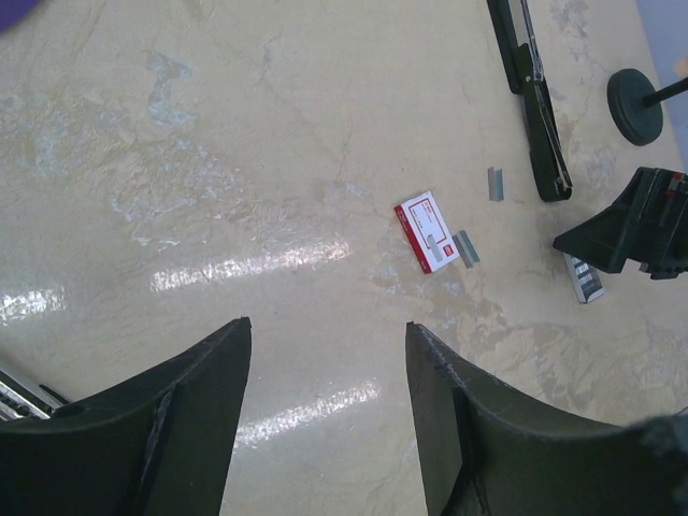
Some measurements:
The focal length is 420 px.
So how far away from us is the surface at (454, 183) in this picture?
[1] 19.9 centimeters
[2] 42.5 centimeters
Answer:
[2]
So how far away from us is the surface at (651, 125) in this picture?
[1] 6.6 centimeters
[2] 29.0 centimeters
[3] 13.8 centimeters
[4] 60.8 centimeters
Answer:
[4]
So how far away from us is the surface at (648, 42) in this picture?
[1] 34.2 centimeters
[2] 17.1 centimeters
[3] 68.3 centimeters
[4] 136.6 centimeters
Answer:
[3]
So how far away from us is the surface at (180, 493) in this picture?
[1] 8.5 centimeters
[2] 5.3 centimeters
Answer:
[1]
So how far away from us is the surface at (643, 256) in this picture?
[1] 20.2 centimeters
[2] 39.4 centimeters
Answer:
[2]
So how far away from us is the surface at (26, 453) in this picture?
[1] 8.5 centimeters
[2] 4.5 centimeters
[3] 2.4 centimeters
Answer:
[2]
